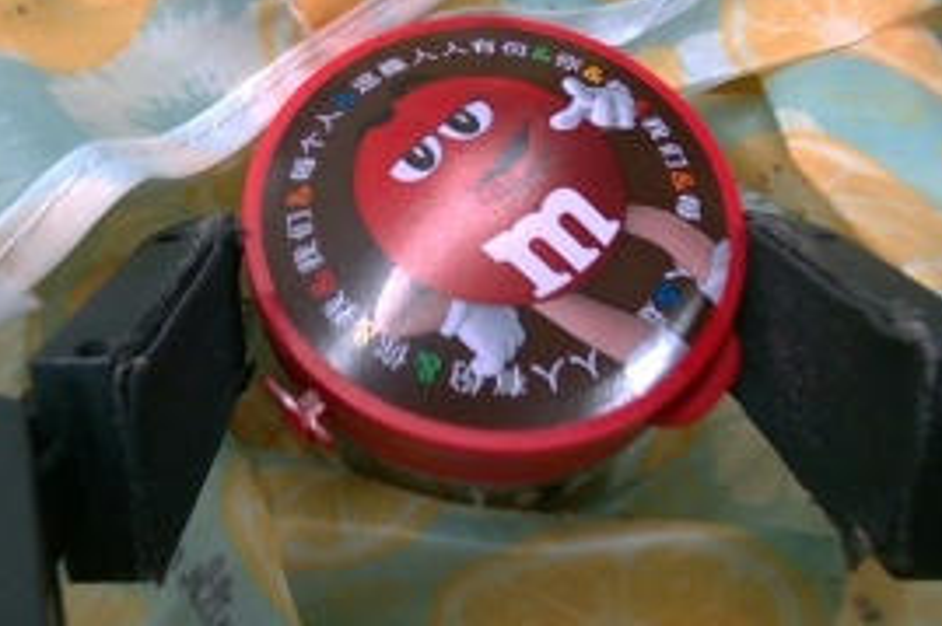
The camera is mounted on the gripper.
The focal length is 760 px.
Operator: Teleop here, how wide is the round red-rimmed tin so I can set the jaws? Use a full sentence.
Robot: The physical width of the round red-rimmed tin comes out to 5.3cm.
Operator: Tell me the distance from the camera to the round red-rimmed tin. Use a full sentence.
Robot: The camera sees the round red-rimmed tin at a depth of 8.1cm.
